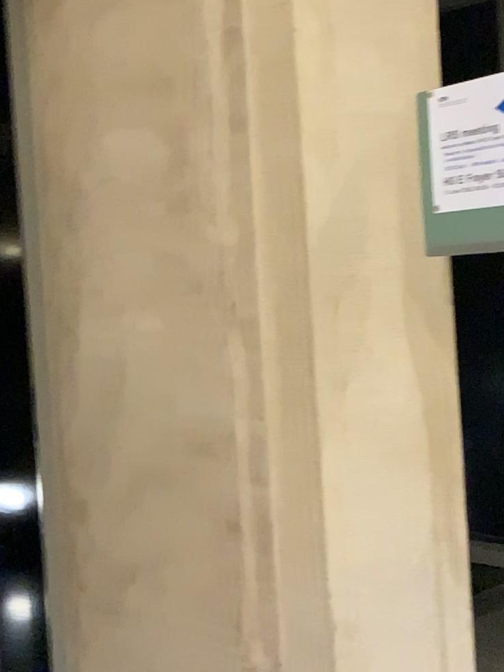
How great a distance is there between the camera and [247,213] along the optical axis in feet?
8.62

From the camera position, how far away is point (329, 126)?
2.59 meters

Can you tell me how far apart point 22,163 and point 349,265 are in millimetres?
958

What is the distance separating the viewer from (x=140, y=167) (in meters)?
2.73

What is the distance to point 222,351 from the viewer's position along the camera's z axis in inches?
104

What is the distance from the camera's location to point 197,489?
2.72m

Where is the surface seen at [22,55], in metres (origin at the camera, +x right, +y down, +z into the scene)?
(-0.62, -0.76, 2.90)

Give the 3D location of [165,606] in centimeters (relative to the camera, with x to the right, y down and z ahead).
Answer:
(-22, 69, 282)

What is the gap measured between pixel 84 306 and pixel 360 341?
738 millimetres

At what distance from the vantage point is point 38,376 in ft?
9.74

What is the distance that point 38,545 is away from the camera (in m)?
3.08

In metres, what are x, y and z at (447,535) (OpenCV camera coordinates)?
(0.51, 0.52, 2.93)

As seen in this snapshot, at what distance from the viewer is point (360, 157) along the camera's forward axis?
2.66 m

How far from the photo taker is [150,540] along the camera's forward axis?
2.83 metres
